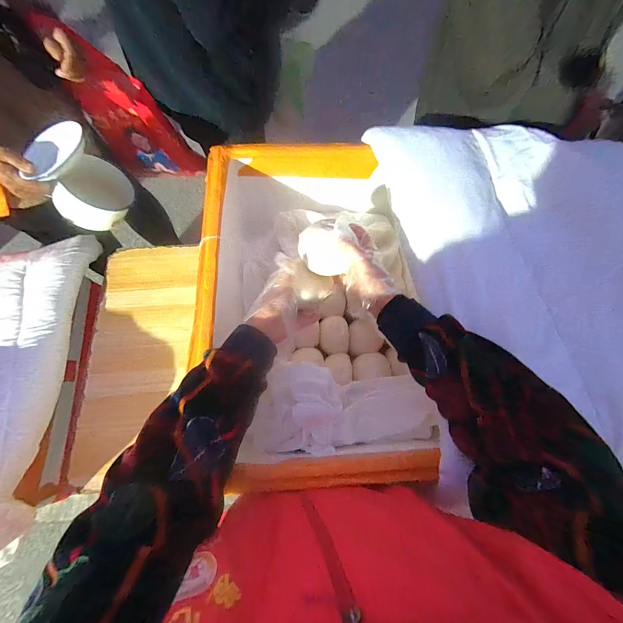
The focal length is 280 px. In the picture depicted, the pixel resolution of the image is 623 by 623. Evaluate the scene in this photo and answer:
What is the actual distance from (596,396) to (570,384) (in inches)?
1.28

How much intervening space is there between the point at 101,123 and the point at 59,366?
2.097 ft

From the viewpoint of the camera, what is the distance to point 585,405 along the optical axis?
0.36m

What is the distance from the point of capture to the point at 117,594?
6.74 inches

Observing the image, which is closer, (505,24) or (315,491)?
(315,491)

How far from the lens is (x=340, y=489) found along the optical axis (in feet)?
1.02

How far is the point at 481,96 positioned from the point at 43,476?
4.235 feet

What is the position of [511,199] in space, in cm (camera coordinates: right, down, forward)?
(34.9, -19.5, 48.3)

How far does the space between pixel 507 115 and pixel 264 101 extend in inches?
24.90

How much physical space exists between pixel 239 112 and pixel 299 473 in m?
0.86

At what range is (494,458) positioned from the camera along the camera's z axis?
266mm

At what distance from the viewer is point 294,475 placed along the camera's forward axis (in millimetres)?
342

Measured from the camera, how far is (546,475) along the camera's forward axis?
0.740 feet

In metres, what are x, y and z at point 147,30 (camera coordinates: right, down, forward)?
(-0.338, -0.577, 0.571)

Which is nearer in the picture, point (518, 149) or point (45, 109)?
point (518, 149)

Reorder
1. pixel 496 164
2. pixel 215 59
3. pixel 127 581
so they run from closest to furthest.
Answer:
pixel 127 581 → pixel 496 164 → pixel 215 59

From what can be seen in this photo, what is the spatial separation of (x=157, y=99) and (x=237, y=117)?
0.638 feet

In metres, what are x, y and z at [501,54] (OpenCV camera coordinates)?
(0.376, -0.509, 0.550)

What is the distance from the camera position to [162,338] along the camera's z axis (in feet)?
2.21

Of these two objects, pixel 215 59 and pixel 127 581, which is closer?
pixel 127 581

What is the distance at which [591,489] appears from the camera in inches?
8.27

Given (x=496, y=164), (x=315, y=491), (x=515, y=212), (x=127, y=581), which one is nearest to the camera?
(x=127, y=581)

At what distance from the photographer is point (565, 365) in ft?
1.24
